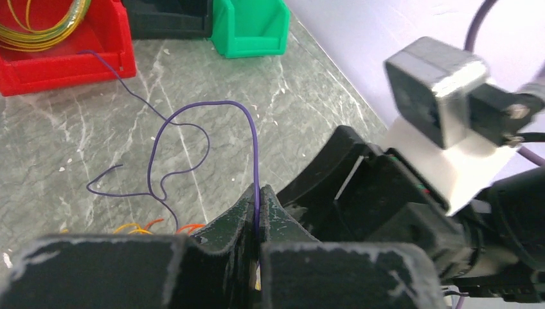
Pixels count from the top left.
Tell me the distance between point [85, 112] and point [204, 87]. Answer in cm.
Roughly 15.2 centimetres
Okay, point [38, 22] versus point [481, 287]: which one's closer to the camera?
Point [481, 287]
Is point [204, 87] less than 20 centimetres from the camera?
No
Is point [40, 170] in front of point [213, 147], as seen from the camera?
Yes
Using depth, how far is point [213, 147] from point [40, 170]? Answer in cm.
Roughly 17.8 centimetres
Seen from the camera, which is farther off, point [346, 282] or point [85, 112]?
Point [85, 112]
